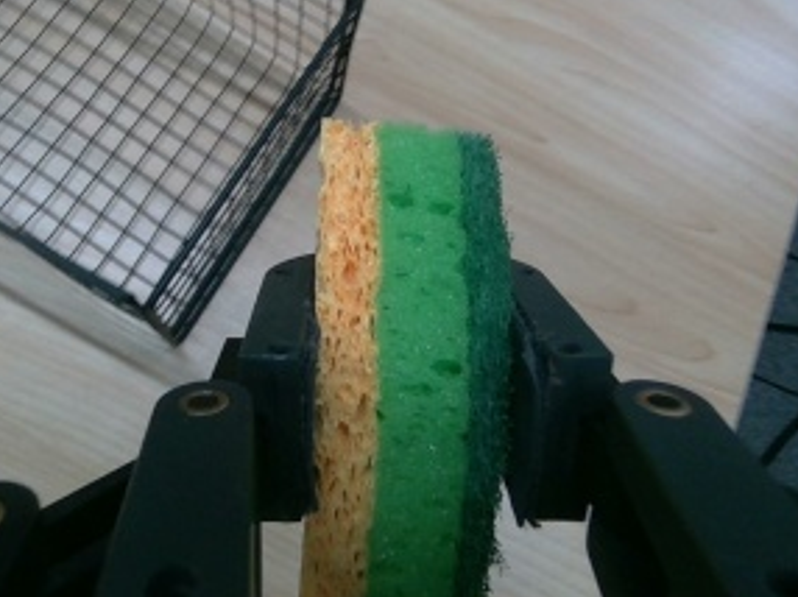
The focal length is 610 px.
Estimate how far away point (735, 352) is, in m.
0.287
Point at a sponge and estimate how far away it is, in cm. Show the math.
Position in the image: (411, 252)
Opposite edges: (320, 359), (507, 368)
Apparent span = sqrt((507 - 320)^2 + (368 - 359)^2) = 187 px
Physical span: about 2.5 cm
Depth = focal length * physical span / apparent span = 610 * 2.5 / 187 = 8.2 cm
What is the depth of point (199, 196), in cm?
27.6
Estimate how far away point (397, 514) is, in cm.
7.6
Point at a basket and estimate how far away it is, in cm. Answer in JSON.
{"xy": [87, 76], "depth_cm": 28.6}
